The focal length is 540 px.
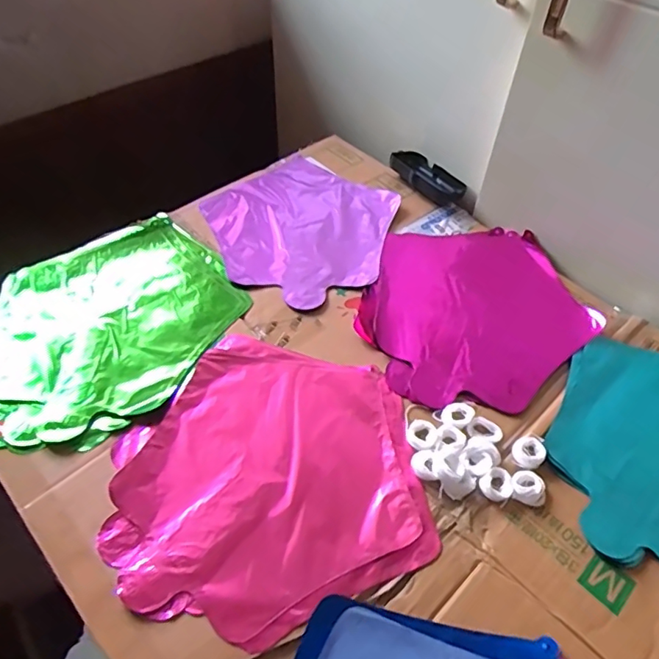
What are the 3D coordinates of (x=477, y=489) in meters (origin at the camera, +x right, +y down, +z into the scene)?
(0.123, 0.132, 0.446)

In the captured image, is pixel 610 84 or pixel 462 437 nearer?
pixel 462 437

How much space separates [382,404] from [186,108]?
2.498 feet

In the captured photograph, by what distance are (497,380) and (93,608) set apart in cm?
38.7

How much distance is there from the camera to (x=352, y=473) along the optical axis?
0.449 metres

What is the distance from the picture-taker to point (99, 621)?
380mm

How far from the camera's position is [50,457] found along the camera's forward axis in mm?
455

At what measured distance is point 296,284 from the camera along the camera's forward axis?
0.591 meters

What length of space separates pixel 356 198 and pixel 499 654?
513 mm

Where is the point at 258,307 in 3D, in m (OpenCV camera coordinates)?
(-0.075, -0.023, 0.567)

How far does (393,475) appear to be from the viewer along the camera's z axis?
0.451 meters

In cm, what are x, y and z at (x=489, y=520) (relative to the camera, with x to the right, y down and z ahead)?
(12.8, 15.3, 43.3)

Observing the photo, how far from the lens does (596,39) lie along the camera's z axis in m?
0.490

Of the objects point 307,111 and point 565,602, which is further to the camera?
point 307,111

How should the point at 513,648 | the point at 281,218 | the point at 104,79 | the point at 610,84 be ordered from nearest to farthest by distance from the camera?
1. the point at 513,648
2. the point at 610,84
3. the point at 281,218
4. the point at 104,79

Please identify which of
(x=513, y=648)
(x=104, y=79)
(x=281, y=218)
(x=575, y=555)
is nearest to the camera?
(x=513, y=648)

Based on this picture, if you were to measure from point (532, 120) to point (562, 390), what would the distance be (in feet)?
0.966

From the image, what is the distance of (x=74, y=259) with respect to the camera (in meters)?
0.606

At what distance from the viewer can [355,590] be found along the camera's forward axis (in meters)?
0.398

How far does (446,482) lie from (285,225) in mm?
368

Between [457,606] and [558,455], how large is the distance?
15.9 centimetres

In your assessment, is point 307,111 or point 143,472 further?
point 307,111

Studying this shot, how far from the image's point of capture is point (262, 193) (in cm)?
70.4
